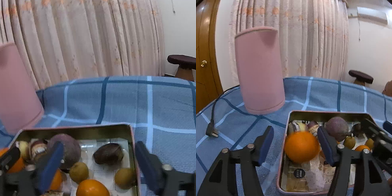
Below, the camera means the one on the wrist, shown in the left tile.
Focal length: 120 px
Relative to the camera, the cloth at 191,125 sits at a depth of 19.0 centimeters.
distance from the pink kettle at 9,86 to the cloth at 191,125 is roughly 40.2 centimeters
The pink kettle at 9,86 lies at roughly 22.7 centimeters from the camera.
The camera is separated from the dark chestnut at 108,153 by 15.2 centimeters.
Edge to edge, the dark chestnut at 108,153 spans 4.0 centimeters.
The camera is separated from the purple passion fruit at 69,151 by 15.6 centimeters.
